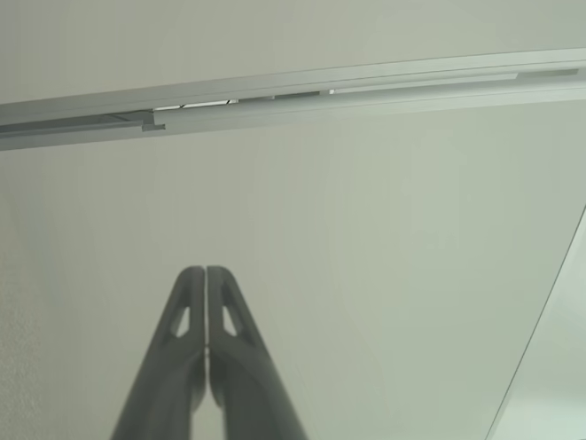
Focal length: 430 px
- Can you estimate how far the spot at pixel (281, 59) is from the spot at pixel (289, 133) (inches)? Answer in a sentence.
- The spot at pixel (289, 133) and the spot at pixel (281, 59) sit about 4.4 inches from each other.
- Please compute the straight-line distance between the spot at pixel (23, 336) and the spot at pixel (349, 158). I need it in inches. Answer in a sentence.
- A string stretched from the spot at pixel (23, 336) to the spot at pixel (349, 158) would measure 21.6 inches.
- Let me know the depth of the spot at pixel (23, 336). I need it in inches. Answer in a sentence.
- From the viewpoint of this photo, the spot at pixel (23, 336) is 13.5 inches away.
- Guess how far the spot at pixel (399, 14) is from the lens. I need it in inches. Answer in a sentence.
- The camera's distance to the spot at pixel (399, 14) comes out to 25.3 inches.
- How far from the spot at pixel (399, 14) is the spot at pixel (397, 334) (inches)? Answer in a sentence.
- The segment joining the spot at pixel (397, 334) and the spot at pixel (399, 14) has a length of 24.0 inches.
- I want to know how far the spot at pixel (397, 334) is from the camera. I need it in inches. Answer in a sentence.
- Looking through the camera, the spot at pixel (397, 334) is about 37.5 inches away.
